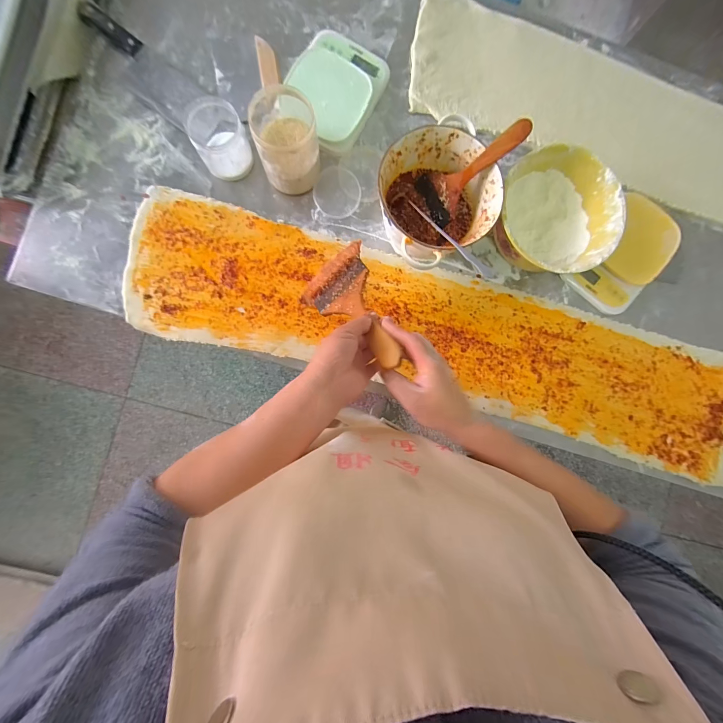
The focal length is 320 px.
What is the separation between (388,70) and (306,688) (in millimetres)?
821

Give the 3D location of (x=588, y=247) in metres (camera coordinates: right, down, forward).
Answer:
(0.391, -0.196, 0.548)

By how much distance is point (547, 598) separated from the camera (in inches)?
6.90

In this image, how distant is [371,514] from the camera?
200mm

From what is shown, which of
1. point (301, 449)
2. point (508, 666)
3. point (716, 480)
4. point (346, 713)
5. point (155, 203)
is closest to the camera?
point (346, 713)

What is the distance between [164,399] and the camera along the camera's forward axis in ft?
4.153

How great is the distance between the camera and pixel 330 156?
1.915 feet

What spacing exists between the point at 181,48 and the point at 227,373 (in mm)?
975

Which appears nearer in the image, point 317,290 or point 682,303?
point 317,290

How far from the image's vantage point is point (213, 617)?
0.503 ft

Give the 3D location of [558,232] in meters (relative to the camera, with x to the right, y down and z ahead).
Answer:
(0.363, -0.238, 0.586)

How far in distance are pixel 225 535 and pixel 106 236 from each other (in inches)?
23.90

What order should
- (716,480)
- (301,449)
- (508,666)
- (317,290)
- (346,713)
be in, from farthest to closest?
(716,480)
(317,290)
(301,449)
(508,666)
(346,713)

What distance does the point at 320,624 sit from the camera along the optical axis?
0.140 metres

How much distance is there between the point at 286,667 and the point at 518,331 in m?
0.580

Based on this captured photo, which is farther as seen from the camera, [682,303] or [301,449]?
[682,303]

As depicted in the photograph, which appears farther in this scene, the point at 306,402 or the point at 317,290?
the point at 317,290

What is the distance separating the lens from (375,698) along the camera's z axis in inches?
4.57

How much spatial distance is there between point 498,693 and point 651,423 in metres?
0.688

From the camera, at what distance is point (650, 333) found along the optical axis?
60.7cm

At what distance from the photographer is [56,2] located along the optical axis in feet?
1.829

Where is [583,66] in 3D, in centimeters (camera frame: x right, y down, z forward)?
(41.5, -55.1, 59.3)

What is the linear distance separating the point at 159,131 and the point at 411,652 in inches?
31.24
